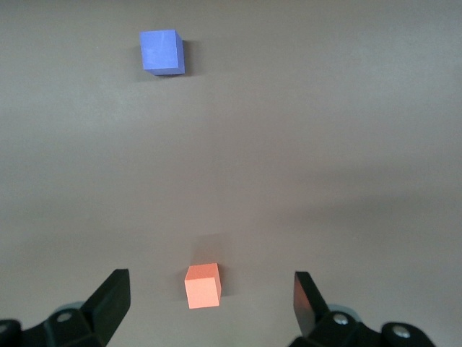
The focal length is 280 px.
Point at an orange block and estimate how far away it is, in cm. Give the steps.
Location: (202, 285)
Edge pixels: (200, 264), (205, 307)
Size in the image = √((205 − 200)² + (307 − 264)²) = 43 px
Physical size ≈ 8.3 cm
Distance from the camera = focal length × physical size / size in the image = 280 × 8.3 / 43 = 54.0 cm
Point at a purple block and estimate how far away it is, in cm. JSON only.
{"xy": [160, 52], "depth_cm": 45.8}
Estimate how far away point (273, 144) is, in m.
0.547
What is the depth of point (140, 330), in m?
0.634
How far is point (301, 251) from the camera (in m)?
0.591
